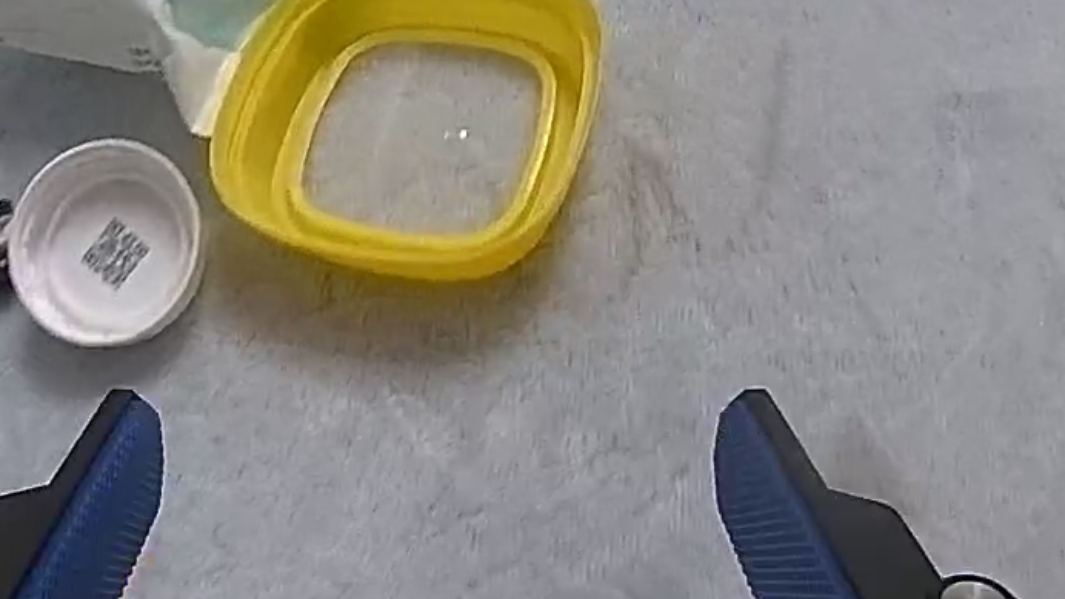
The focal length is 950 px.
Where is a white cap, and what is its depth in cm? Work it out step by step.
Position in the image: (103, 245)
Edge pixels: (105, 140), (105, 345)
Size in pixels = 345 - 140 = 205 px
True size ≈ 4.1 cm
Distance = focal length × true size / size in pixels = 950 × 4.1 / 205 = 19.0 cm
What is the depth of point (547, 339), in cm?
16.5
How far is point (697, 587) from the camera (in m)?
0.137
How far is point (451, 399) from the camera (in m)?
0.163
